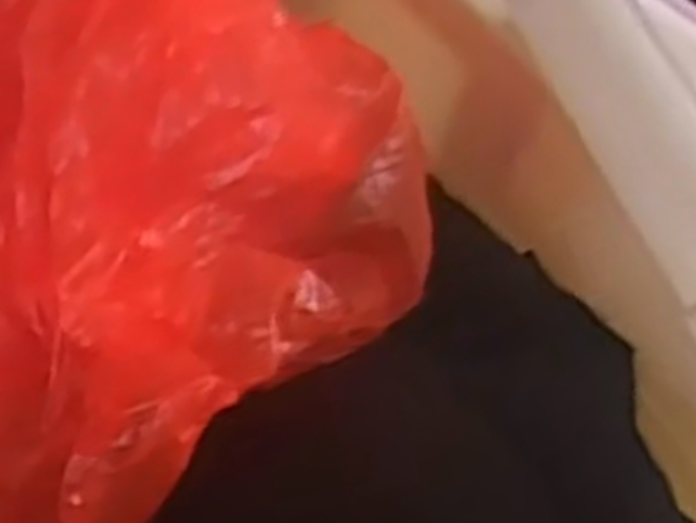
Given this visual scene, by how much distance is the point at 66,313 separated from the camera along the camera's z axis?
0.498 meters

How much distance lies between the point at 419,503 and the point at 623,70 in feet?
0.612

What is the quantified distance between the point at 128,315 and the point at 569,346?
0.216 metres

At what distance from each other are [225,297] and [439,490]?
135 millimetres

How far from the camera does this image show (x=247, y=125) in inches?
20.85

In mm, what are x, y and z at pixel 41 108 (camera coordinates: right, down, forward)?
(-130, -65, 584)

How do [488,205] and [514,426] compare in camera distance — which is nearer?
[514,426]

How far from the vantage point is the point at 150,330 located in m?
0.493

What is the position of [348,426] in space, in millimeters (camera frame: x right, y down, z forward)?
(0, 67, 570)

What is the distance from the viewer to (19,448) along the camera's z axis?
0.514m

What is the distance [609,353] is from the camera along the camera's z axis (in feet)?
2.081

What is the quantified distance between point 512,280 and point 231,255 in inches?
6.79

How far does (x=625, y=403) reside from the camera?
2.054ft

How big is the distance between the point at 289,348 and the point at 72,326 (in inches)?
3.10

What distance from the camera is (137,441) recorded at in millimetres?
472

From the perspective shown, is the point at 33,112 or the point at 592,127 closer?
the point at 592,127

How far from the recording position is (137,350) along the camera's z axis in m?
0.493

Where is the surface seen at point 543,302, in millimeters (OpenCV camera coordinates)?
(86, 18, 632)

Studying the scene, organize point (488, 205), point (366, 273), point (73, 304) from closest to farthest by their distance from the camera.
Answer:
1. point (73, 304)
2. point (366, 273)
3. point (488, 205)

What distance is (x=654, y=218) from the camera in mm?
482

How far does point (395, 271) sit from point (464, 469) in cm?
8.4

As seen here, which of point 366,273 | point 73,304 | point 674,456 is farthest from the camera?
point 674,456
